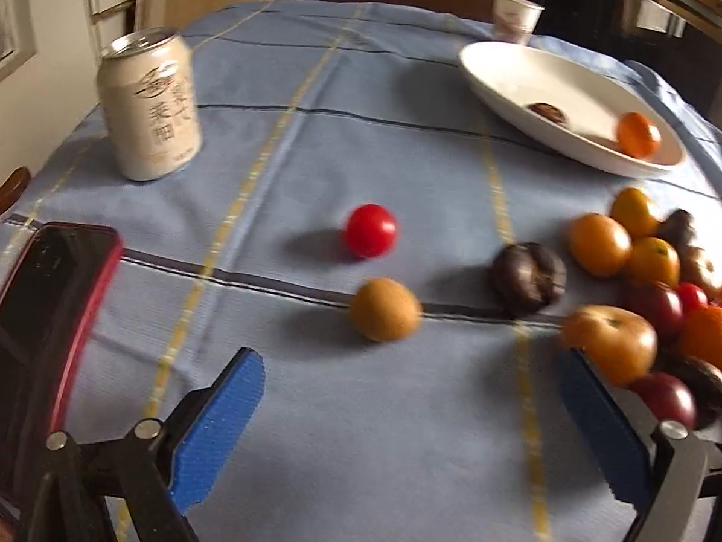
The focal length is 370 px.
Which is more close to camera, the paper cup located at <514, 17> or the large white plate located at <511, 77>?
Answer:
large white plate
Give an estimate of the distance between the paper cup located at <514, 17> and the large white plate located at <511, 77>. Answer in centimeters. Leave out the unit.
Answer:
16.2
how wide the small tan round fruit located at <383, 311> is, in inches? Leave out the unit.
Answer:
1.1
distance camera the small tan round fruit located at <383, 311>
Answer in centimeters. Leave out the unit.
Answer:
14.7
